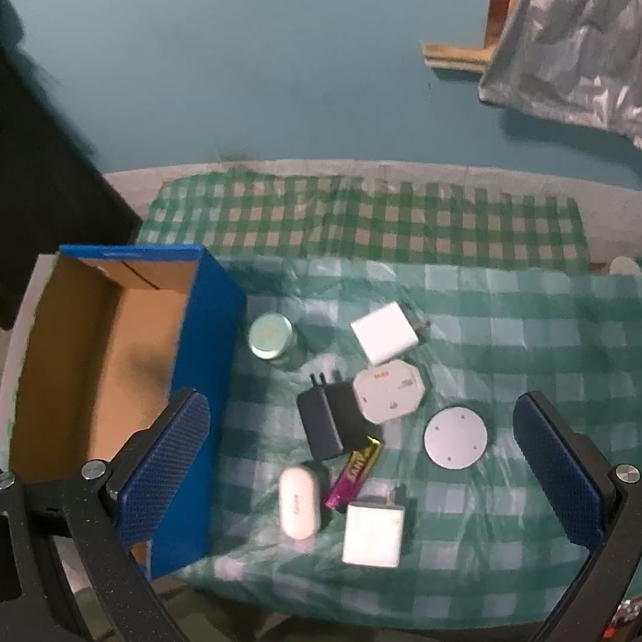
Measuring each object's horizontal distance from the right edge of the image, which is farther, the grey disc located at (457, 436) or the black charger located at (330, 420)? the black charger
To nest the battery located at (355, 472) onto the grey disc located at (457, 436), which horizontal direction must the battery located at (355, 472) move as the camera sees it: right or left? right
If a hand at the photo's centre retreats from the box located at (103, 358), does it go right or left? right
